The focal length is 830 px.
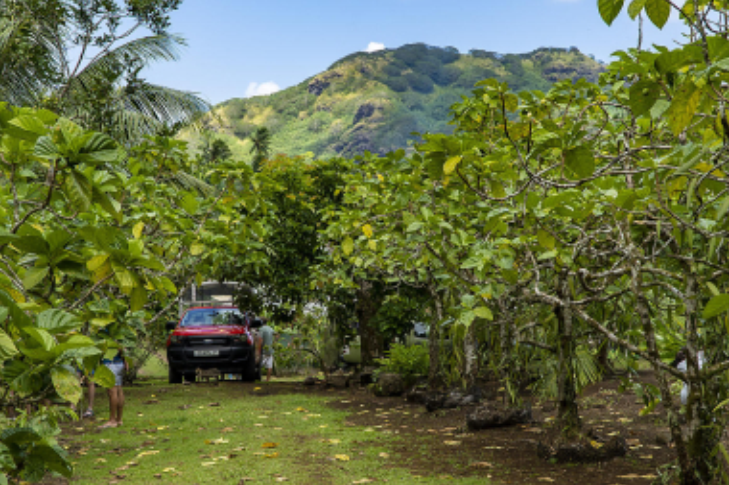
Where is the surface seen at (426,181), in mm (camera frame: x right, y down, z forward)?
(500, -493, 6752)

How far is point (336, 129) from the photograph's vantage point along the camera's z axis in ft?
174

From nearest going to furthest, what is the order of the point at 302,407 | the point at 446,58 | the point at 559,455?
the point at 559,455 < the point at 302,407 < the point at 446,58

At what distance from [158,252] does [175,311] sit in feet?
3.37

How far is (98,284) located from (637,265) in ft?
9.06

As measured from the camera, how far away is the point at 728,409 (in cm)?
491

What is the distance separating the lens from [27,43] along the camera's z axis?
508 inches

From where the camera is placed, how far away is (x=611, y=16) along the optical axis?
2840 millimetres

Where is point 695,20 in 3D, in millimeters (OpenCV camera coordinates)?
(1224, -822, 3158)

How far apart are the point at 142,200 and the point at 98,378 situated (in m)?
3.77

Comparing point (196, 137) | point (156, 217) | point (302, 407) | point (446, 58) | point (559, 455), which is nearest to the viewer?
point (156, 217)

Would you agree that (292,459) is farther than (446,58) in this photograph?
No

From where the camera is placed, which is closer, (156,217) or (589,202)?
(589,202)

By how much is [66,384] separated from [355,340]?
1358 cm

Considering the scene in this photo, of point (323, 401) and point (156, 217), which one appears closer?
point (156, 217)

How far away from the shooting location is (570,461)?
264 inches

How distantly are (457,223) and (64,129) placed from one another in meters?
4.87

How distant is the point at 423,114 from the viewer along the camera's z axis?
1950 inches

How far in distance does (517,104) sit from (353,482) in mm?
2969

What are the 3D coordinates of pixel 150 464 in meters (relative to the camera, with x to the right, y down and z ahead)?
(-1.87, 1.95, 7.16)

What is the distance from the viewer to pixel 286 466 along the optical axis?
6.75m

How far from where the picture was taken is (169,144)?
6.95m

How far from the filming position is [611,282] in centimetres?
589
